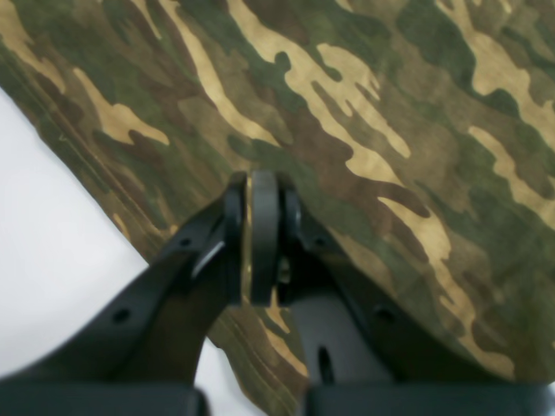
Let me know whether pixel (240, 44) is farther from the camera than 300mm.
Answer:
No
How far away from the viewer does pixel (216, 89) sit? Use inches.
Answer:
Depth: 7.1in.
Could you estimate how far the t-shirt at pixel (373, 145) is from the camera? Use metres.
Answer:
Roughly 0.179m from the viewpoint.
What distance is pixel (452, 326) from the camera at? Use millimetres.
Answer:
About 181mm.
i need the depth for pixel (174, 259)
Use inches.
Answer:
Roughly 3.0in from the viewpoint.
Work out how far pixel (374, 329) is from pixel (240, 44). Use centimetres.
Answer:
Estimated: 16.8cm.
